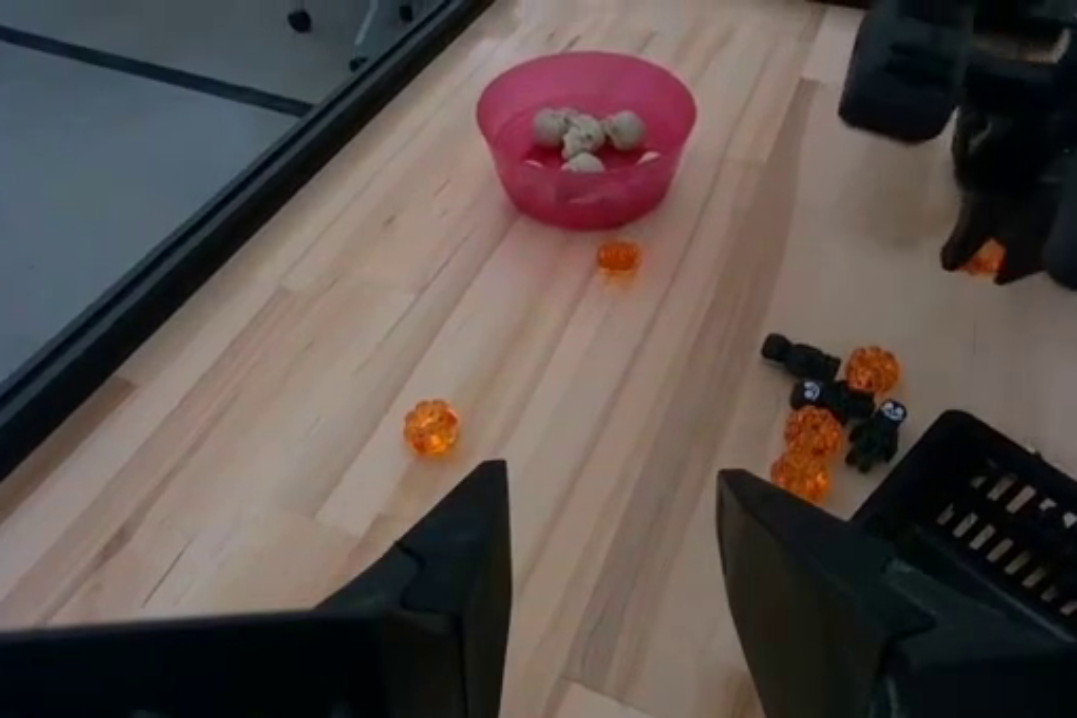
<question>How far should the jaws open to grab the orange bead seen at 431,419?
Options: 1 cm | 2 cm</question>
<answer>2 cm</answer>
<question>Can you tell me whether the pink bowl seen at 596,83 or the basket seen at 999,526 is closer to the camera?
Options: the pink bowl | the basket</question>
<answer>the basket</answer>
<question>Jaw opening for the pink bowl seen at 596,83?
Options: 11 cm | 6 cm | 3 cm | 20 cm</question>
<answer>11 cm</answer>
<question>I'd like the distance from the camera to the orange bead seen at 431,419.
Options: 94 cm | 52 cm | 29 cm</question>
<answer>29 cm</answer>
